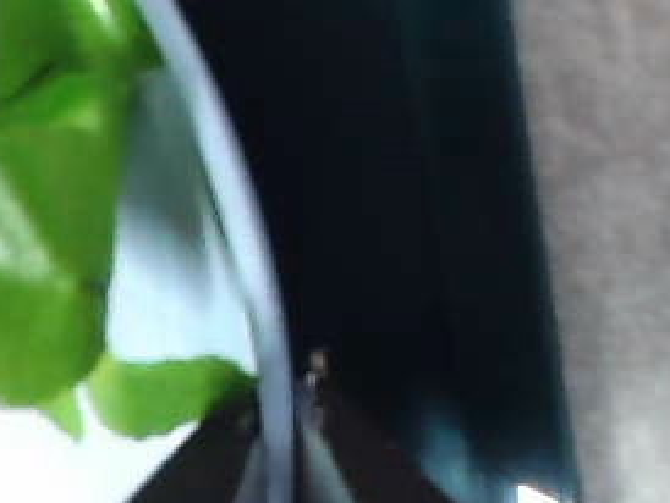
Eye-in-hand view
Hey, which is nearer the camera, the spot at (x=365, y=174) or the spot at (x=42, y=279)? The spot at (x=42, y=279) is closer to the camera.
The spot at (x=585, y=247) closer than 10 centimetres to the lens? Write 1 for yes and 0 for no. 0
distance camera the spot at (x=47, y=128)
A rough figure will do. Close to 10 centimetres.
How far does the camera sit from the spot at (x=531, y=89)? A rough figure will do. The depth is 13 centimetres.
